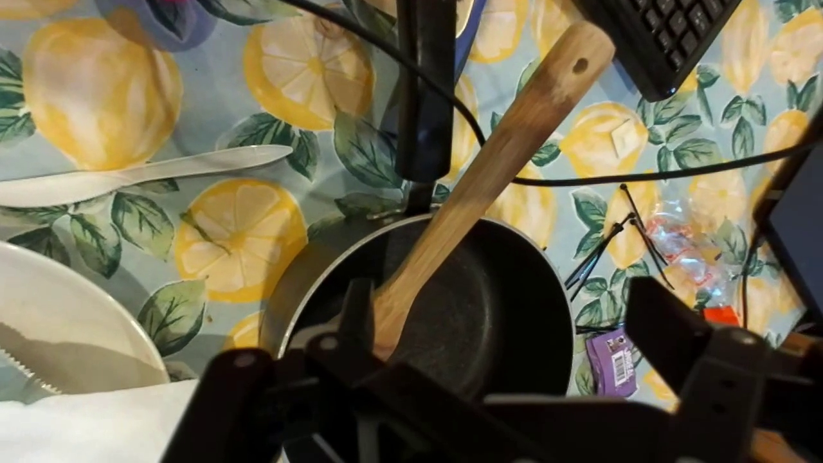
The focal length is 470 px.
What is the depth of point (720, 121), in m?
0.444
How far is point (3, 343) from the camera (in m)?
0.238
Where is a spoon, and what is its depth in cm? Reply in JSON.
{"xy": [488, 173], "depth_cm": 22.5}
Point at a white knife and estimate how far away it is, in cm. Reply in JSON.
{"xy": [142, 177], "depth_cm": 25.8}
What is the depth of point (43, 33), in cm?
23.1
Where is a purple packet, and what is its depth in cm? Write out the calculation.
Pixel: (611, 362)
Edge pixels: (592, 369), (633, 359)
Apparent span = sqrt((633 - 592)**2 + (369 - 359)**2) = 42 px
Physical span ~ 4.0 cm
Depth = focal length * physical span / apparent span = 470 * 4.0 / 42 = 44.8 cm
